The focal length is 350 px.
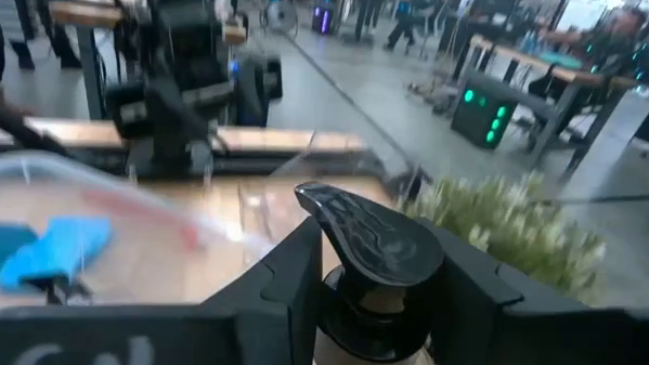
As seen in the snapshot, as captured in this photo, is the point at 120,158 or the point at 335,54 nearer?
the point at 120,158

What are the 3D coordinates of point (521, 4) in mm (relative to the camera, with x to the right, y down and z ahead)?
(1735, -1563, 3011)

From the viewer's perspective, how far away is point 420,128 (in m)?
3.38

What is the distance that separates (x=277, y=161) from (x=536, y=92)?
3278 millimetres

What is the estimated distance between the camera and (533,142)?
3432 millimetres

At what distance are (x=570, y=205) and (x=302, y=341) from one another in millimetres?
3170

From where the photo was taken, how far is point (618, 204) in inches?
109.18

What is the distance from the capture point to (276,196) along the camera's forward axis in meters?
0.57

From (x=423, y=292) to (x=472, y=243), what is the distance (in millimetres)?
158

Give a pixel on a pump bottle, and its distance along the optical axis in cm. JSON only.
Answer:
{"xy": [370, 269], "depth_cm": 7.9}

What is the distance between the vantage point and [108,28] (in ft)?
4.83

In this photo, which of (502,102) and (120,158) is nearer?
(120,158)

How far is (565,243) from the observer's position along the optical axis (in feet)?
0.74

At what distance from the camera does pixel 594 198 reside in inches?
109.24

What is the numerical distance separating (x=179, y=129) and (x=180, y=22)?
0.11 metres

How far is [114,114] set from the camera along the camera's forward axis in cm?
34.0

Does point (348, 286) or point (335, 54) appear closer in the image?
point (348, 286)

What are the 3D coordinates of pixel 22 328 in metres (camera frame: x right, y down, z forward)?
(-0.030, 0.014, 0.035)
